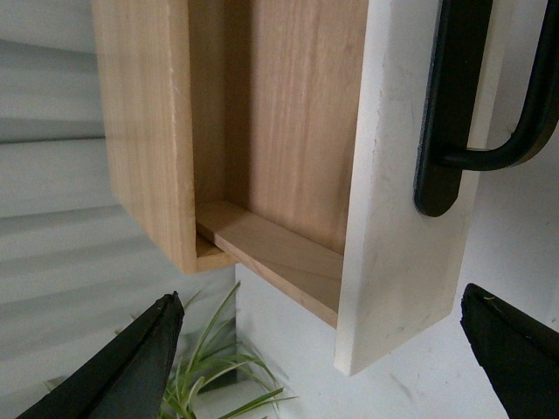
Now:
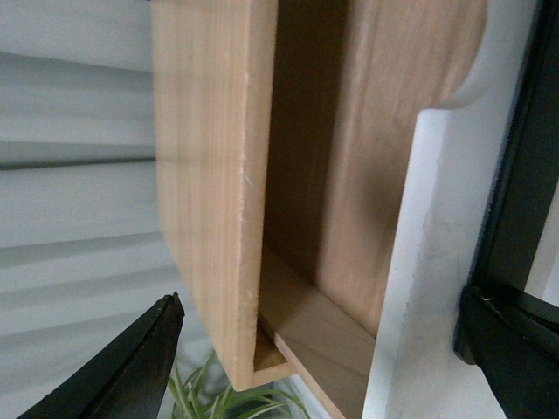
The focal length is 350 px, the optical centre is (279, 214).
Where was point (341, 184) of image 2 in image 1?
[259, 114]
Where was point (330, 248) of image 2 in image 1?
[257, 170]
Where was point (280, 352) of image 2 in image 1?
[219, 247]
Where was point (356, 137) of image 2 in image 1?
[266, 73]
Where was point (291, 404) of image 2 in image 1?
[252, 364]
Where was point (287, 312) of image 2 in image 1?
[224, 221]
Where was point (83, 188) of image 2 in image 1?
[36, 163]
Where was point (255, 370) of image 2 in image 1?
[198, 256]
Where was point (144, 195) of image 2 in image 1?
[96, 170]
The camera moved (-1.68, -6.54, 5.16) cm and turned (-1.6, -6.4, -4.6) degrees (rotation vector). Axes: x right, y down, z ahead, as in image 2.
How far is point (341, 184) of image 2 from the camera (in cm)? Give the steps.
Match in image 1: (259, 114)
Lens distortion: small
Corrected for the turn = (259, 114) rotated by (1.6, 6.4, 4.6) degrees = (307, 103)
Disparity in y = 103 - 184 = -81 px
Pixels from centre = 103 - 214 = -111 px
Depth = (focal length * move down - pixels from centre * move ahead) / disparity = (350 * (-6.54) - (-111) * 5.16) / (-81) = (-2289 - (-572.76)) / (-81) = -1716.24 / (-81) = 21.2 cm
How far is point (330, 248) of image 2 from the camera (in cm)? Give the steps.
Match in image 1: (257, 170)
Lens distortion: small
Corrected for the turn = (257, 170) rotated by (1.6, 6.4, 4.6) degrees = (300, 160)
Disparity in y = 160 - 248 = -88 px
Pixels from centre = 160 - 214 = -54 px
Depth = (focal length * move down - pixels from centre * move ahead) / disparity = (350 * (-6.54) - (-54) * 5.16) / (-88) = (-2289 - (-278.64)) / (-88) = -2010.36 / (-88) = 22.8 cm
